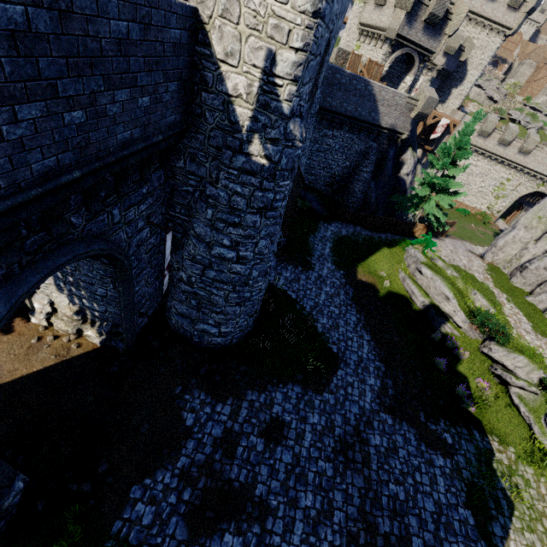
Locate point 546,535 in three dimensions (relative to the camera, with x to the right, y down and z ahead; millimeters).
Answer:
(10608, 10177, 10625)

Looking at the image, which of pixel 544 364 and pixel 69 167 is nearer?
pixel 69 167

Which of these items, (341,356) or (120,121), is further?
(341,356)

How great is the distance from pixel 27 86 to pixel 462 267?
25416mm

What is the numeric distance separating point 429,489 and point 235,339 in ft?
31.7

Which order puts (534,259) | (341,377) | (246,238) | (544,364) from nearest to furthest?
(246,238) → (341,377) → (544,364) → (534,259)

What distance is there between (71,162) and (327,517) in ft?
40.0

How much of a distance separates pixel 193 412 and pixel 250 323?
4.43m

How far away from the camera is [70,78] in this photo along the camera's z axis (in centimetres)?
393

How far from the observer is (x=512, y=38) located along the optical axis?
6228cm

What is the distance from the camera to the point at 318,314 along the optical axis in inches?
631

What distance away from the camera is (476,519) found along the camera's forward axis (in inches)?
405

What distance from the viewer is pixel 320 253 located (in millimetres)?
20859

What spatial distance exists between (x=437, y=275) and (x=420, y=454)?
11267 mm

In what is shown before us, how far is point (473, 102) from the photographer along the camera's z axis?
63.1 metres

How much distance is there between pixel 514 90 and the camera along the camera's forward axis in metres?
67.1

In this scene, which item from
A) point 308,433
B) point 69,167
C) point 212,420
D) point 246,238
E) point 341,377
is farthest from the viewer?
point 341,377

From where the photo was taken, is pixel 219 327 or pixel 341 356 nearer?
pixel 219 327

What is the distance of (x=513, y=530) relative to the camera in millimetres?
10391

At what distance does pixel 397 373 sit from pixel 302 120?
43.3ft

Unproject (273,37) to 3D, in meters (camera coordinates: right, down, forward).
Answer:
(0.01, -5.47, 6.33)

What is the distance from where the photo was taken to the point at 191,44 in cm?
654

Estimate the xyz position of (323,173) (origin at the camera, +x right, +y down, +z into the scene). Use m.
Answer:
(4.68, -9.39, 25.58)
